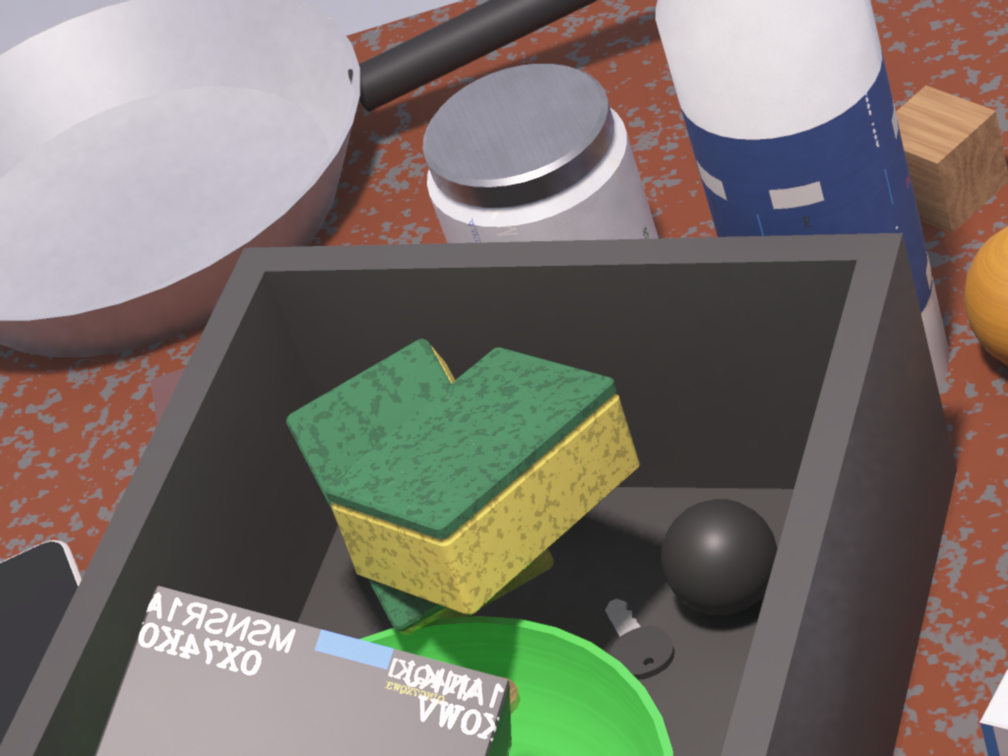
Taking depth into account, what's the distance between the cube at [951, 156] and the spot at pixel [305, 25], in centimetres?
Roughly 34.7 cm
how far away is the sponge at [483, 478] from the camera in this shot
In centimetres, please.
Roughly 97.4 cm
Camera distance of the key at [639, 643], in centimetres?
Roughly 106.0 cm
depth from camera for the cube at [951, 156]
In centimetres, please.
Roughly 117.0 cm
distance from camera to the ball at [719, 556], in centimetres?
Roughly 103.4 cm
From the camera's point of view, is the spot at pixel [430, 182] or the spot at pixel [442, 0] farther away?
The spot at pixel [442, 0]
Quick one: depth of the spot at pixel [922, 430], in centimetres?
Roughly 103.9 cm
